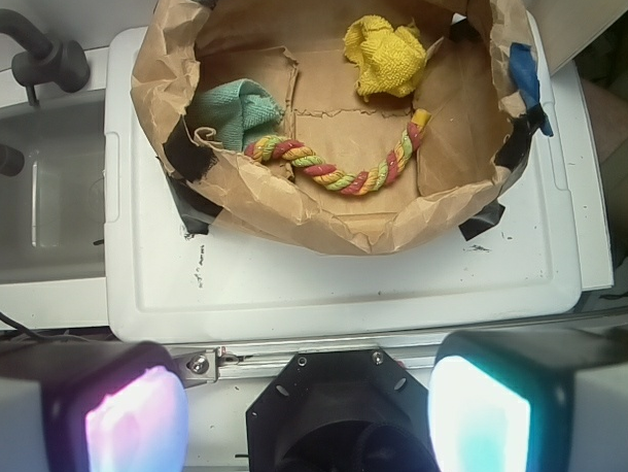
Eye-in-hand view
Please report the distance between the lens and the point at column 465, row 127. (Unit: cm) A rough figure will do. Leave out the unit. 30
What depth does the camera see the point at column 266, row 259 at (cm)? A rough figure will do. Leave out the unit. 28
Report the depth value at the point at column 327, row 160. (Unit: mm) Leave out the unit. 293
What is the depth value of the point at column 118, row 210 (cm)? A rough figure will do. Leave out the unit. 29
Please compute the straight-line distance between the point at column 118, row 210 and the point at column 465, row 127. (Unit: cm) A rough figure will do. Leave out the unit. 31
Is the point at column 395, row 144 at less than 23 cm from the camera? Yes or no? no
